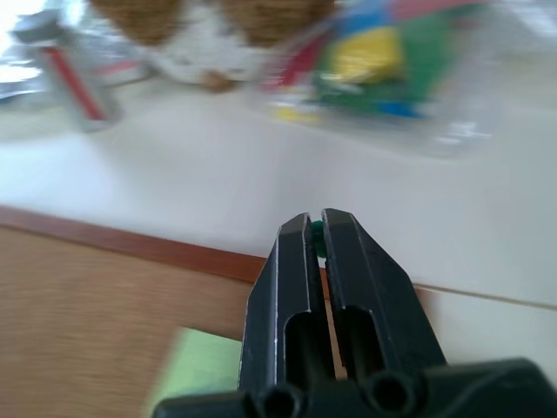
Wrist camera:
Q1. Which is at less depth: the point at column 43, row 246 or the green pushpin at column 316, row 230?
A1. green pushpin at column 316, row 230

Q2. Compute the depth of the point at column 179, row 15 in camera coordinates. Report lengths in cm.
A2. 28.1

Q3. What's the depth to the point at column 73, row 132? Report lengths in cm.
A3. 35.4

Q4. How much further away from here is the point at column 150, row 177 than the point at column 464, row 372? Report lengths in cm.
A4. 25.4

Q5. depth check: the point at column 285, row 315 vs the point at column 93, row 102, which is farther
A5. point at column 93, row 102

